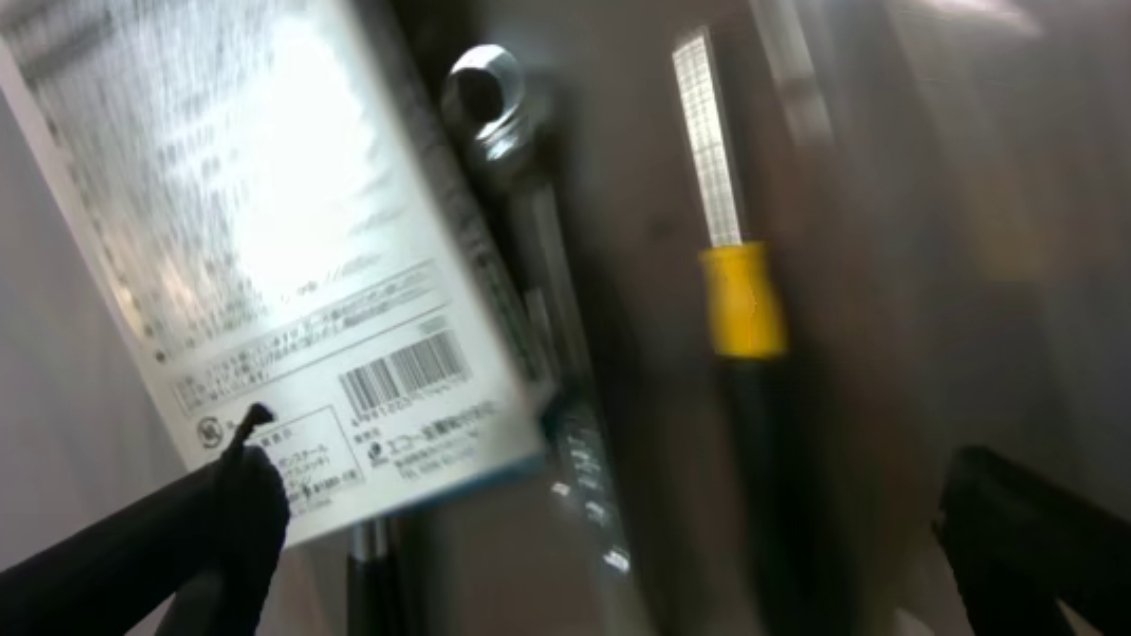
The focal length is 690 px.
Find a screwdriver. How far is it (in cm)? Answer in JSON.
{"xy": [793, 550], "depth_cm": 15.1}
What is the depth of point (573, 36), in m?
0.158
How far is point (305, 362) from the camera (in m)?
0.131
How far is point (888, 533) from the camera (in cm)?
15.8
